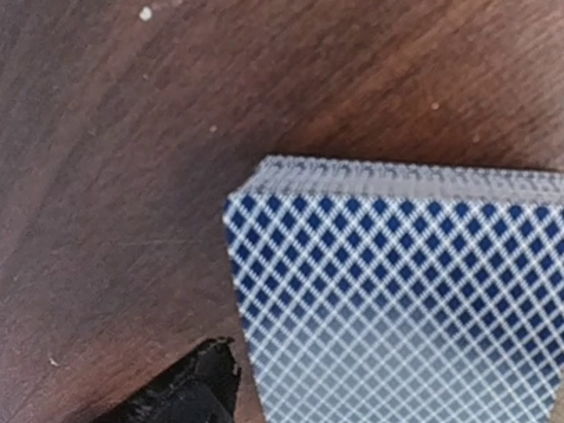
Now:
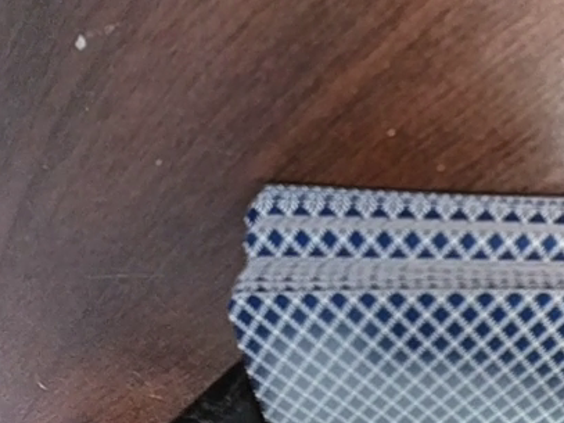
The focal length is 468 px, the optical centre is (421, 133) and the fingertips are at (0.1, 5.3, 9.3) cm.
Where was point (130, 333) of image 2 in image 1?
[159, 302]
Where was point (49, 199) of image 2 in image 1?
[92, 164]
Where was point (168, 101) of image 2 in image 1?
[230, 71]
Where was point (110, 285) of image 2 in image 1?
[145, 251]
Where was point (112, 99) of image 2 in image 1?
[174, 67]
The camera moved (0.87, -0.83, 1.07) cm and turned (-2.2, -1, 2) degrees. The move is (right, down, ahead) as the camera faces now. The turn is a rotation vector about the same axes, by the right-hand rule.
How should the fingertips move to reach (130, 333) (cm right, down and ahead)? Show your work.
In image 1: (159, 302)
Lens distortion: too large to triangulate
Depth ≈ 9.4 cm
Right of the camera ≈ -7.3 cm
Down from the camera ≈ 5.0 cm
Offset = (right, down, depth) − fingertips = (-7.3, 5.0, 9.4) − (0.1, 5.3, 9.3) = (-7.4, -0.3, 0.1) cm
Is that point where the fingertips would close? no
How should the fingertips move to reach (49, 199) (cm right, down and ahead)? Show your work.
In image 1: (92, 164)
Lens distortion: too large to triangulate
Depth ≈ 8.2 cm
Right of the camera ≈ -8.4 cm
Down from the camera ≈ 1.5 cm
Offset = (right, down, depth) − fingertips = (-8.4, 1.5, 8.2) − (0.1, 5.3, 9.3) = (-8.5, -3.8, -1.1) cm
Is that point where the fingertips would close? no
